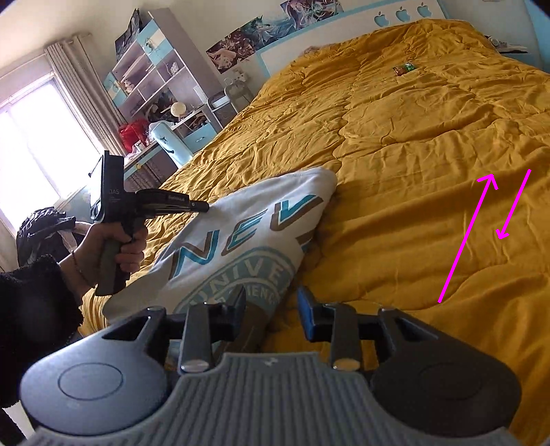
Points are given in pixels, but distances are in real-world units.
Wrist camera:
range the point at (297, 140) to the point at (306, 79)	1028 millimetres
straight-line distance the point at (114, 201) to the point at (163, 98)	2760 millimetres
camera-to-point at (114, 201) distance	269 millimetres
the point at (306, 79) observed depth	1367 millimetres
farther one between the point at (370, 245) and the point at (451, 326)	the point at (370, 245)
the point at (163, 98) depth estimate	2392 millimetres
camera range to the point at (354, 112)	608 millimetres
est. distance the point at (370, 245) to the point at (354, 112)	516 millimetres
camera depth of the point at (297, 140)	623 millimetres
